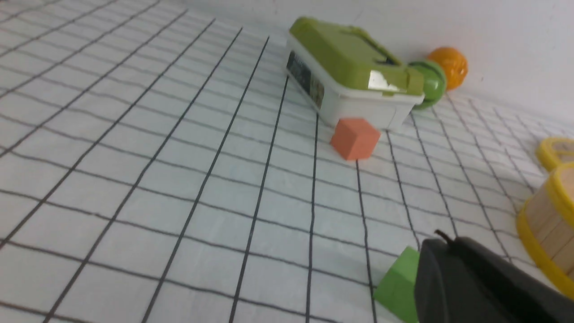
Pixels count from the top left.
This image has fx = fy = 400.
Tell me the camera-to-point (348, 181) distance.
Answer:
Roughly 40.8 cm from the viewpoint.
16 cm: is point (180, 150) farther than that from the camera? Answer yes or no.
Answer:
yes
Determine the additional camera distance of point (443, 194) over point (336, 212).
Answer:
Looks like 8.1 cm.
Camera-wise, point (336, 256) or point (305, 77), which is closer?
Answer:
Point (336, 256) is closer to the camera.
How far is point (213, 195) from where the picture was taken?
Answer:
It's roughly 33.1 cm from the lens.
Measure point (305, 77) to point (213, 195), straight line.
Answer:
It comes to 24.8 cm.
